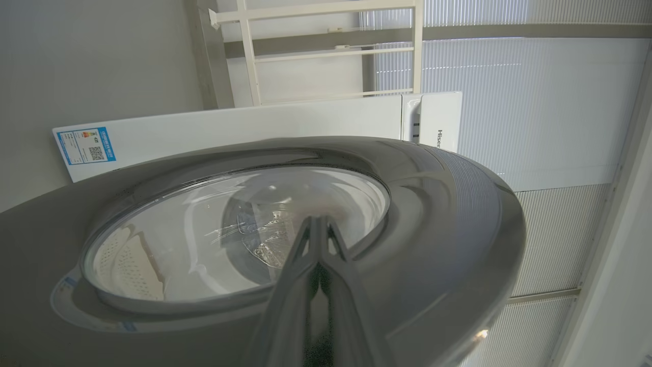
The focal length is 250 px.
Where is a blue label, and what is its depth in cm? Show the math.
Pixel: (85, 145)
Edge pixels: (83, 129), (87, 163)
Size in the image = √((87 − 83)² + (163 − 129)²) = 34 px
Actual size ≈ 6.8 cm
Depth = focal length × actual size ÷ size in the image = 250 × 6.8 ÷ 34 = 50.0 cm
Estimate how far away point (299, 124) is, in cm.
45.1
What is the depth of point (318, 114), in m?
0.45
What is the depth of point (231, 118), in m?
0.45
